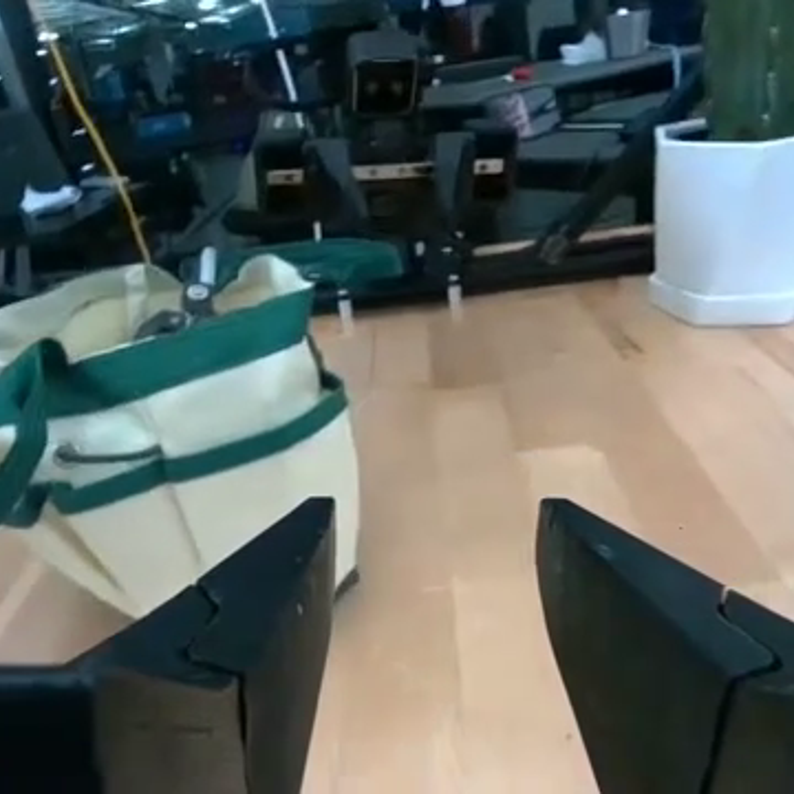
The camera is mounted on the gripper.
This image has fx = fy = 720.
[request] Is the fingertip distance to the bag @ (x=133, y=442) shorter than 10 centimetres? Reply YES or NO.
[reply] NO.
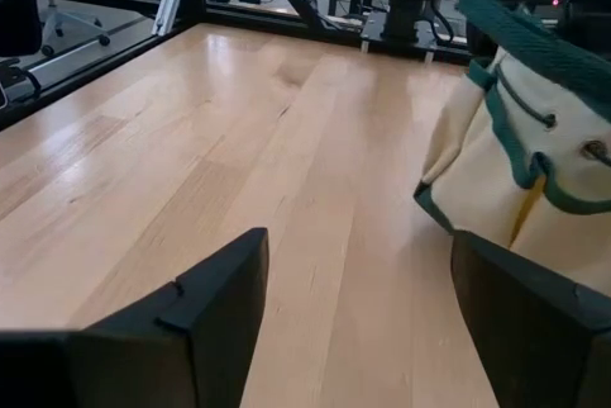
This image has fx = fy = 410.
[request] Is the fingertip distance to the bag @ (x=581, y=193) shorter than 20 centimetres? Reply YES or NO.
[reply] YES.
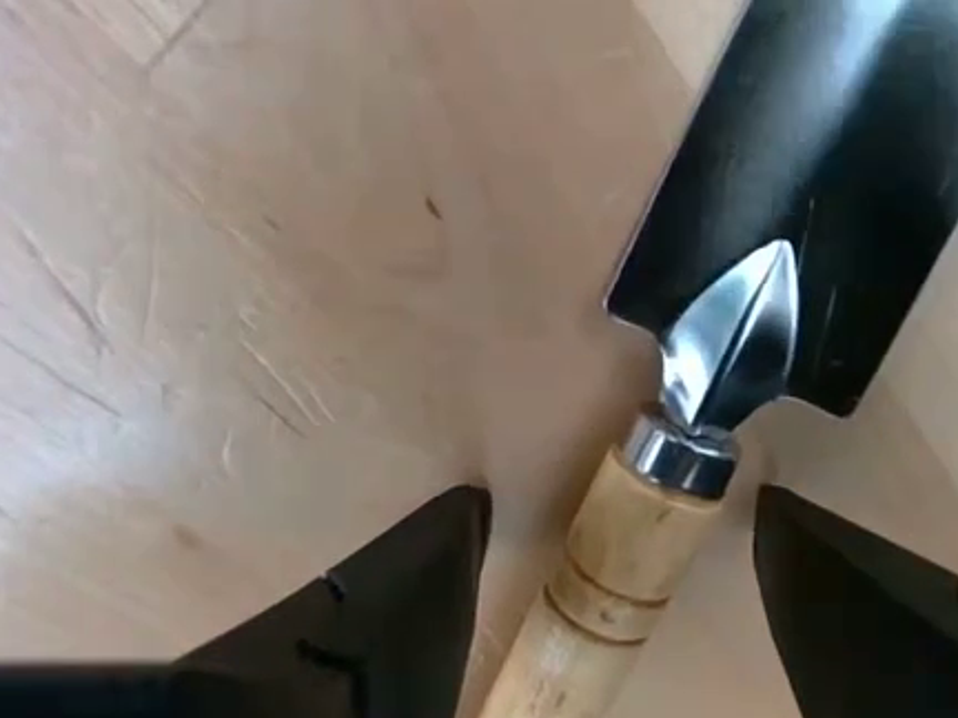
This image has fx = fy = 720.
[request] Is the fingertip distance to the wooden handle @ (x=593, y=621) shorter than 4 centimetres? Reply YES or NO.
[reply] YES.
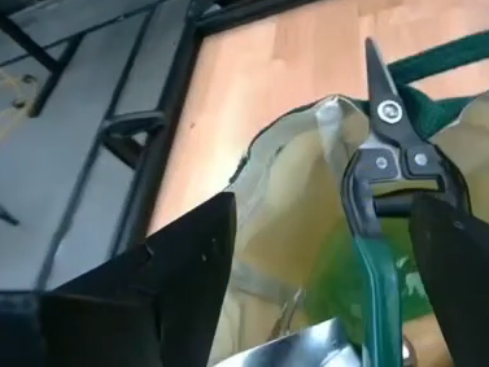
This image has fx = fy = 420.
[request] Is the fingertip distance to the pruning shears @ (x=385, y=153) shorter than 6.4 centimetres? Reply YES or NO.
[reply] YES.
